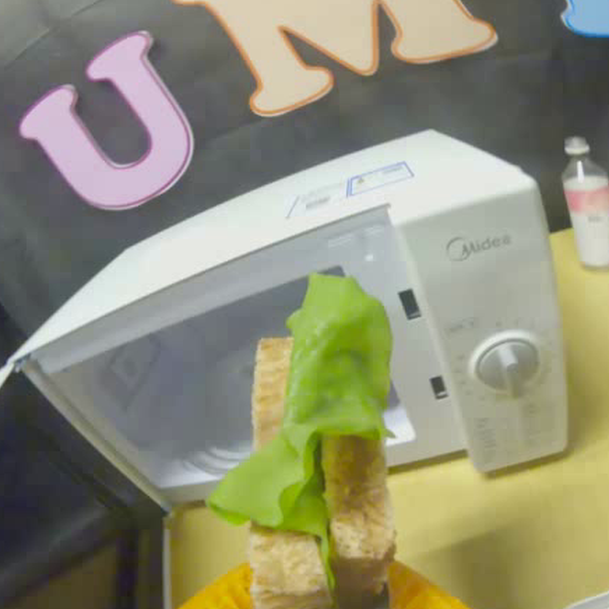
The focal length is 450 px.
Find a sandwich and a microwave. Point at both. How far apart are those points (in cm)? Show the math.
Sandwich: pixel (301, 492), depth ≈ 10.4 cm
Microwave: pixel (412, 217), depth ≈ 21.4 cm
Offset across the image ≈ 13.4 cm
Depth offset = 21.4 − 10.4 = 11.0 cm
Straight-line distance = √(offset across the image² + depth offset²) = √(13.4² + 11.0²) = 17.3 cm
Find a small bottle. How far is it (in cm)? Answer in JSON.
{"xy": [587, 182], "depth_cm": 42.0}
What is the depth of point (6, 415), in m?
0.27
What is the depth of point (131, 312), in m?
0.28
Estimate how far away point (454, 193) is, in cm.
20.6
